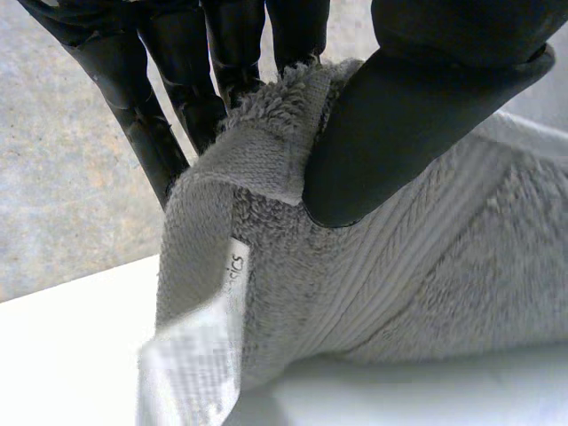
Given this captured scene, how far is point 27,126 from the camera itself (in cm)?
50.0

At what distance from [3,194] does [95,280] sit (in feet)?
0.580

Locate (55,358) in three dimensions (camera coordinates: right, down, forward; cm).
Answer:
(-24.0, 15.0, 36.1)

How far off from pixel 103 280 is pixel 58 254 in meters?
0.084

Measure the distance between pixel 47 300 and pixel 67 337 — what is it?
0.434ft

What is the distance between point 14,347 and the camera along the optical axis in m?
0.390

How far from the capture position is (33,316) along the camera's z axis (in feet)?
1.494

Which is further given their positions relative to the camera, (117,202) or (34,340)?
(117,202)

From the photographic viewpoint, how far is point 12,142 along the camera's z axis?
0.495 m

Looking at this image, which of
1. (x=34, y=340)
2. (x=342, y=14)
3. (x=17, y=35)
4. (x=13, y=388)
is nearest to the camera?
(x=13, y=388)

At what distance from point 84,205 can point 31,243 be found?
0.300ft

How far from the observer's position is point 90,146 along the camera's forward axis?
1.762 feet

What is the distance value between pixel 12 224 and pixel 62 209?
0.066m

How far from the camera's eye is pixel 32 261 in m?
0.521

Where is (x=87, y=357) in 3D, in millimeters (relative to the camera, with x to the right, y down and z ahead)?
(-203, 146, 356)

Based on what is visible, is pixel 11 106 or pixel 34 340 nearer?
pixel 34 340

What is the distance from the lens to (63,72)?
1.679ft

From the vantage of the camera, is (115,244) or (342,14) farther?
(342,14)

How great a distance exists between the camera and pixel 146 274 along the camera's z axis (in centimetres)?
52.6

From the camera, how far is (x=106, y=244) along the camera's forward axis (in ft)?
1.842

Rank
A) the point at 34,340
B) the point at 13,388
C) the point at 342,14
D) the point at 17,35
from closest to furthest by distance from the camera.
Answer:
the point at 13,388 < the point at 34,340 < the point at 17,35 < the point at 342,14

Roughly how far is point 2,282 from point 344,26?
74.6 cm

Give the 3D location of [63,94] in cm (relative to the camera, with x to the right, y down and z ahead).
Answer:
(-33.0, -18.1, 51.5)
